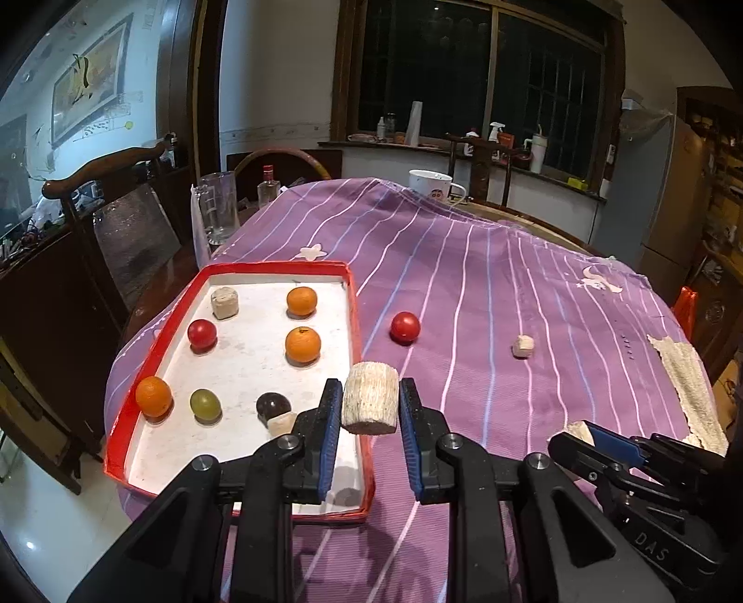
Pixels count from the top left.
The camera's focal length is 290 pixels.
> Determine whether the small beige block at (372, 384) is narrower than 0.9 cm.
no
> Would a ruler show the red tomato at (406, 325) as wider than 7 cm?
no
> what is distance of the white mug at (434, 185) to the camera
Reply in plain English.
58.0 cm from the camera.
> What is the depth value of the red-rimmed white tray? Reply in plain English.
I'd say 25.4 cm.
